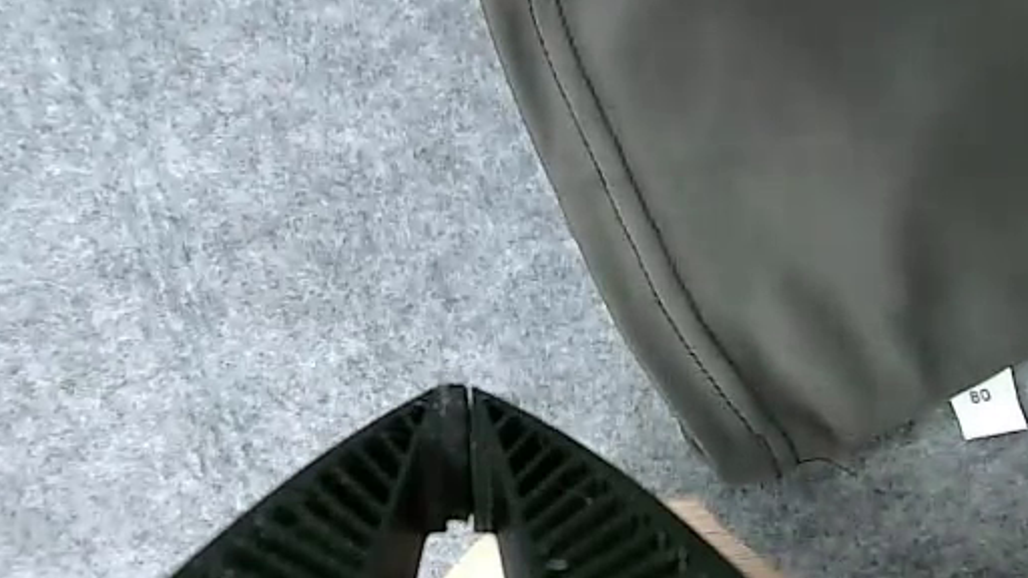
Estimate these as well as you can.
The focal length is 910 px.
Any idea how wide the small white tag at (984, 400) is (mm)? Leave out the unit.
15

Estimate depth: the small white tag at (984, 400). Report lengths in mm. Leave out the unit.
227

